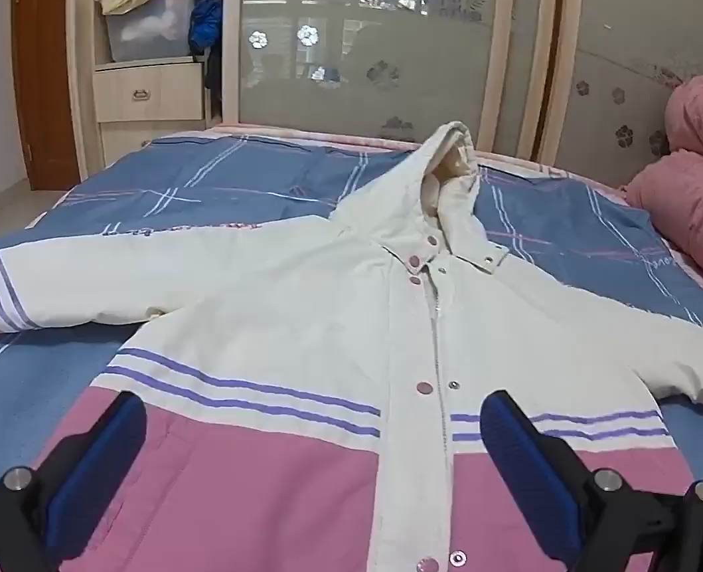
what's the real distance the spot at pixel column 72, row 451 to the spot at pixel column 609, row 125
[mm] Roughly is fine.
1474
Who is nearer to the camera, the spot at pixel column 609, row 125 or the spot at pixel column 72, row 451?
spot at pixel column 72, row 451
Estimate how far from the lens the spot at pixel column 91, row 467 is. [mm] Roughly is fine.
69
Tell me if the spot at pixel column 105, row 86 is beyond 2000 millimetres from the camera. (yes/no)
no
Let me know the depth of the spot at pixel column 369, row 540. [mm] Roughly is fine.
231
From where the camera stands, is the spot at pixel column 2, row 109 or the spot at pixel column 504, row 412 closer?
spot at pixel column 504, row 412
